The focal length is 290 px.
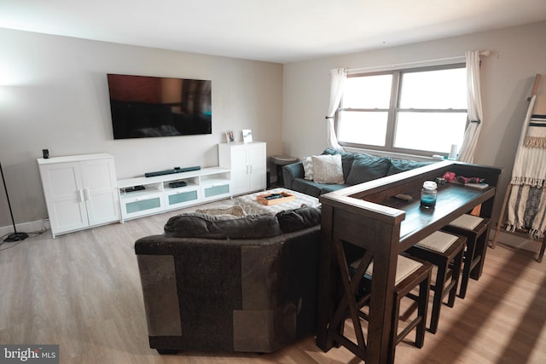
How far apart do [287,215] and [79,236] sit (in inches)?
119

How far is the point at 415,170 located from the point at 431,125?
80.2 inches

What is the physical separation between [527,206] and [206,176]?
4.29 m

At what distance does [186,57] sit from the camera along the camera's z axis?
14.6 feet

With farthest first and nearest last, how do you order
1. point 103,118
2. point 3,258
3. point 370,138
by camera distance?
point 370,138, point 103,118, point 3,258

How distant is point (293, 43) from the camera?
3.82 metres

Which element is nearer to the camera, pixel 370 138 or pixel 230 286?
pixel 230 286

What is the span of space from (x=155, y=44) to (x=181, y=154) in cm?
162

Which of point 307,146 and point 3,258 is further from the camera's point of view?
point 307,146

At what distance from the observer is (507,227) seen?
320cm

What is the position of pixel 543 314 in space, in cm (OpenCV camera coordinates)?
(204, 100, 217)

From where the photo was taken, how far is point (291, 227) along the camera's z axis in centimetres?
169

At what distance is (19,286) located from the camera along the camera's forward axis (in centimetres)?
251

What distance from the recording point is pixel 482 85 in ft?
10.9

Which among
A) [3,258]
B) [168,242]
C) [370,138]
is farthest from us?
[370,138]

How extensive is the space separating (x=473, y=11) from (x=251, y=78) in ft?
11.4

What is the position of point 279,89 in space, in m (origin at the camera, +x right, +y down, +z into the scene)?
(0.13, -1.84, 5.71)

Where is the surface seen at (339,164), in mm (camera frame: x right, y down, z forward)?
(995, -253, 4277)

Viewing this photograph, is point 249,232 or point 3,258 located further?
point 3,258

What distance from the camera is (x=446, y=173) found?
270cm

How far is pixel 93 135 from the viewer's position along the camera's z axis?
383 cm

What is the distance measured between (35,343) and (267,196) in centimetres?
233

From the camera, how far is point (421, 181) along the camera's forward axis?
242cm
